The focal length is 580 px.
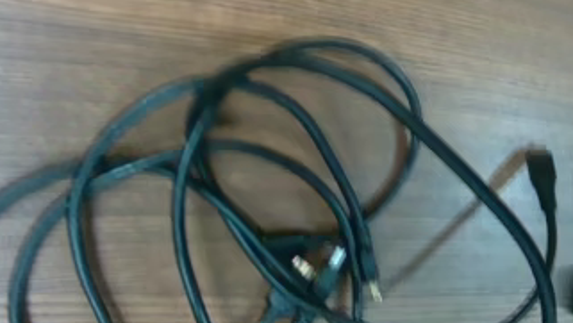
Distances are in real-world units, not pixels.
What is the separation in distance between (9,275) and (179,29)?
12.8cm

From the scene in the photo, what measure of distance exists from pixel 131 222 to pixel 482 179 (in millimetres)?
193

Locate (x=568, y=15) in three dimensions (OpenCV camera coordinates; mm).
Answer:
(175, -91, 337)

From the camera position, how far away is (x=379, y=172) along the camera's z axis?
0.31m

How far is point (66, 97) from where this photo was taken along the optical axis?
0.26m

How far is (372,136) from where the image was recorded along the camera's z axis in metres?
0.31

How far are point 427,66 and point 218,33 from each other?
114 mm

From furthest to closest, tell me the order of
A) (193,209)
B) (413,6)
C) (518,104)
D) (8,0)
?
1. (518,104)
2. (413,6)
3. (193,209)
4. (8,0)

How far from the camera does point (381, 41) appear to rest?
302 mm

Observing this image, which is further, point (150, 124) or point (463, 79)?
point (463, 79)

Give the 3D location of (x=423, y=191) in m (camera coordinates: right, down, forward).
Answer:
(0.078, 0.017, 0.319)

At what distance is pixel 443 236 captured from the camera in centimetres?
32.6

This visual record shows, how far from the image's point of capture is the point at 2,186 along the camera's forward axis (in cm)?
25.9

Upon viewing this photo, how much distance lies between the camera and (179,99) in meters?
0.28

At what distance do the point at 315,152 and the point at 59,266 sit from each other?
0.13 meters

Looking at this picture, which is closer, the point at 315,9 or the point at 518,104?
the point at 315,9

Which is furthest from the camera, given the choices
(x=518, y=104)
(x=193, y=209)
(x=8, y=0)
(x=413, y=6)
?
(x=518, y=104)

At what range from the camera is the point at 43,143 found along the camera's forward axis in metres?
0.26

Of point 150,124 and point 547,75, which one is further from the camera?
point 547,75

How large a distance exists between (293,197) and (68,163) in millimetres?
103

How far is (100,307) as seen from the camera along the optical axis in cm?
27.3

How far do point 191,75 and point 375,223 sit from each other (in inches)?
4.82

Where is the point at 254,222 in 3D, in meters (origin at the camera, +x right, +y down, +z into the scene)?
(-0.015, 0.030, 0.292)
